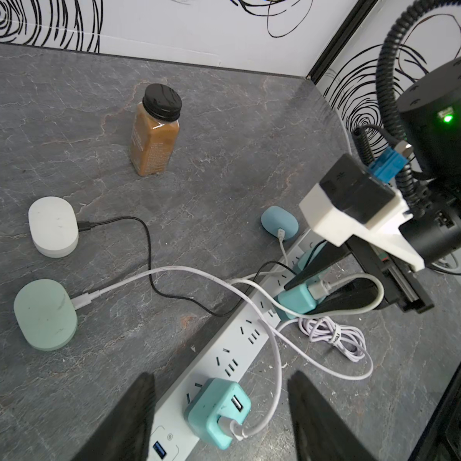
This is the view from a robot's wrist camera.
Q1. Thinking about the brown bottle, would the teal charger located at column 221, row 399 need to go farther away from the camera or closer to the camera to end up in the same spot?
A1. farther

Q2. Is the brown bottle too wide to be grasped by fingers that can open only to 10 cm? Return a boolean.
A2. false

Q3. Ignoring horizontal offset, is the teal charger down or up from the brown bottle in the frame?
A3. down

